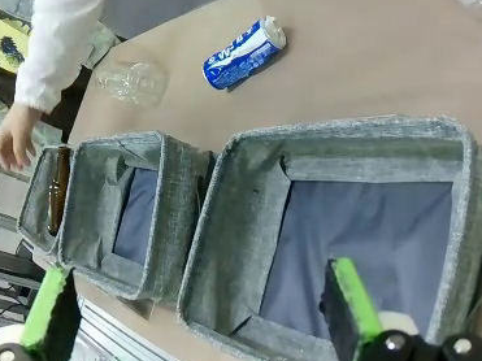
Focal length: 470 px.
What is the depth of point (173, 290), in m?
0.578
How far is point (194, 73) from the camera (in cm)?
81.6
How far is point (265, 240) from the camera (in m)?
0.521
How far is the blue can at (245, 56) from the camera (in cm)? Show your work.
Actual span ≈ 4.9 cm
Opposite edges: (234, 41), (255, 69)
Span in pixels = √((255 - 234)² + (69 - 41)²) = 35 px
Distance = focal length · actual span / span in pixels = 470 · 4.9 / 35 = 65.8 cm
